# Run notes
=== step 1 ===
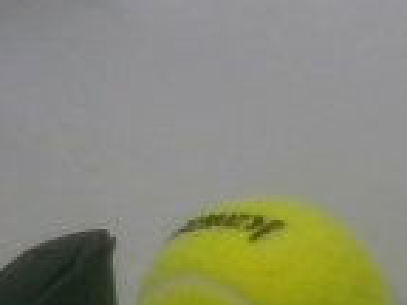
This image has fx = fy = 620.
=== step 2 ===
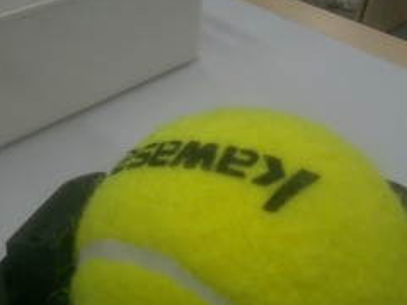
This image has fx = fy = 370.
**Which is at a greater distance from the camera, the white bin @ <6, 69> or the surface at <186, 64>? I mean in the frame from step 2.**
the surface at <186, 64>

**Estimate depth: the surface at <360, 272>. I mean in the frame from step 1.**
14.3 cm

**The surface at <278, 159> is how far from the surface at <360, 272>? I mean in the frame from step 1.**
12.2 cm

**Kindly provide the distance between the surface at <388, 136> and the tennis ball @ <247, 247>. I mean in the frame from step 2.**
28.6 cm

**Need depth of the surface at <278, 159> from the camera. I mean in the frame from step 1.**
26.3 cm

